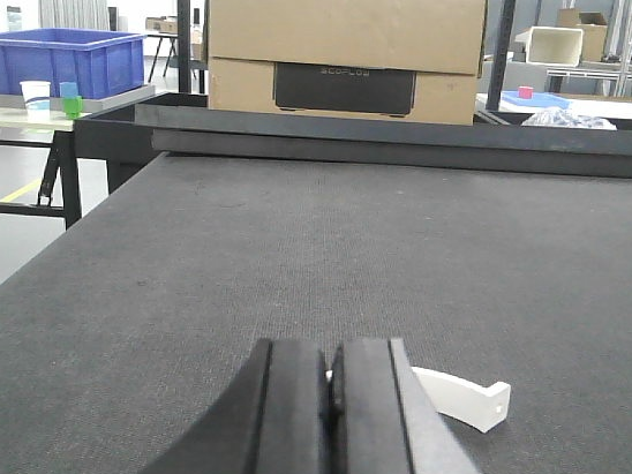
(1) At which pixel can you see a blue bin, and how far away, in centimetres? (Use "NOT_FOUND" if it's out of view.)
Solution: (50,60), 145.9 cm
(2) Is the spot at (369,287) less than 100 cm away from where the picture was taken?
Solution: yes
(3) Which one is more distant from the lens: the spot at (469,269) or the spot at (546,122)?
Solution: spot at (546,122)
